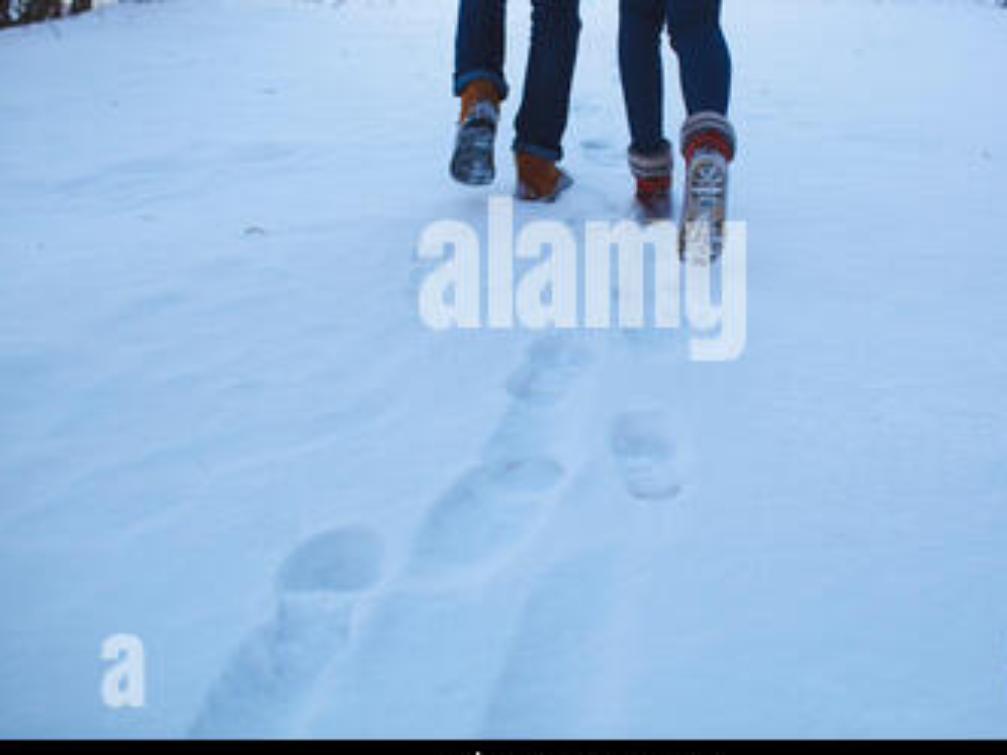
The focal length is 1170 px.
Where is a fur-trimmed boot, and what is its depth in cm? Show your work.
Pixel: (705, 186)
Opposite edges: (699, 262), (711, 113)
Apparent size = sqrt((711 - 699)**2 + (262 - 113)**2) = 149 px
True size ~ 32.7 cm
Depth = focal length * true size / apparent size = 1170 * 32.7 / 149 = 256.8 cm
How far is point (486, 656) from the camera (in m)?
1.617
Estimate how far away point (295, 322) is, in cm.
235.7
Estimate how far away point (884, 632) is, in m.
1.651
